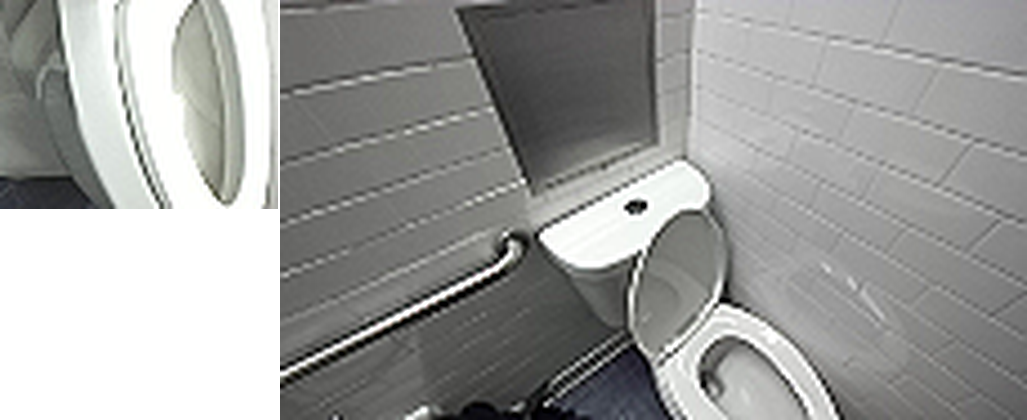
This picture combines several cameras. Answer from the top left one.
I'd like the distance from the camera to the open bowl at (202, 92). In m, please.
Depth: 0.588 meters.
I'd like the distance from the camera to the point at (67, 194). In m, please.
Depth: 0.906 meters.
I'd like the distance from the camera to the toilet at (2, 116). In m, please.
Depth: 0.600 meters.
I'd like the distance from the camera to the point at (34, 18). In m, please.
Depth: 0.463 meters.
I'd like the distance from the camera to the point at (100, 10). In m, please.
Depth: 0.337 meters.
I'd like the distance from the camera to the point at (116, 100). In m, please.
Depth: 0.351 meters.
